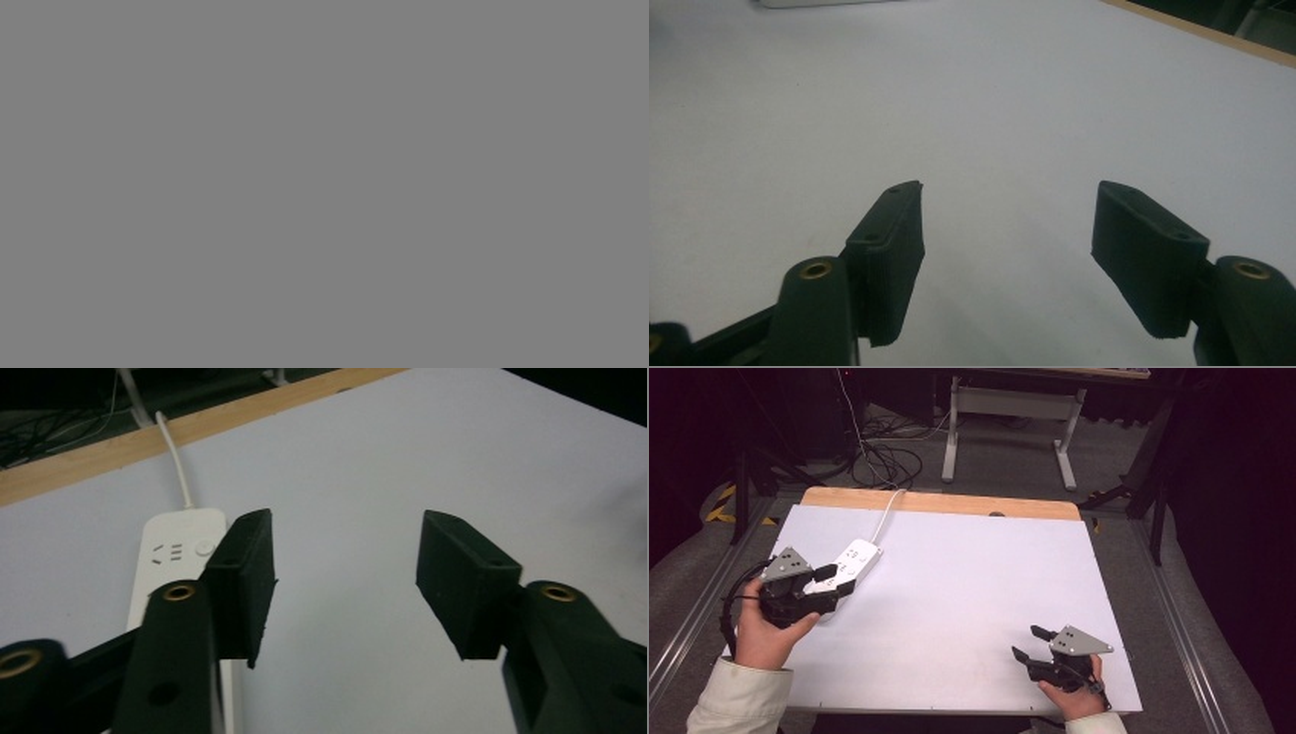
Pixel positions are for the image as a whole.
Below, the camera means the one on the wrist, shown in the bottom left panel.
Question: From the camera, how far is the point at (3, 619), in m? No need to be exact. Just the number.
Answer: 0.25

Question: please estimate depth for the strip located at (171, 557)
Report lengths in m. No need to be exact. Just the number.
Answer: 0.25

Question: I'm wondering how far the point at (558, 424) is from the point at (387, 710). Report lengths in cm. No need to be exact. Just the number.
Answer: 47

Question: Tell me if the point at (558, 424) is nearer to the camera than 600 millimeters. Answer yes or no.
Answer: yes

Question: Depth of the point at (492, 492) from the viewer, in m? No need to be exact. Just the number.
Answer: 0.37

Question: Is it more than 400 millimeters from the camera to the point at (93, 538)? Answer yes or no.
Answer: no

